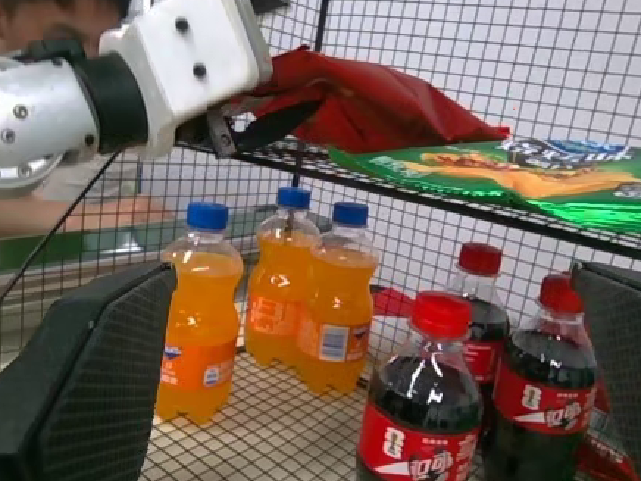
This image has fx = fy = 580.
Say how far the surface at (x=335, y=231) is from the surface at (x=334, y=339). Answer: ~8.7 cm
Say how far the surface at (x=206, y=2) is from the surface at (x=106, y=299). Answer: ~18.1 cm
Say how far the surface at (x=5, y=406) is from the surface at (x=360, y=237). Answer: ~42.3 cm
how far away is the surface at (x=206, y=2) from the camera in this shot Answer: ~22.5 cm
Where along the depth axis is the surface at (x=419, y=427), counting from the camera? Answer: ~29.5 cm
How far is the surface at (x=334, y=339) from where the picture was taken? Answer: ~46.9 cm
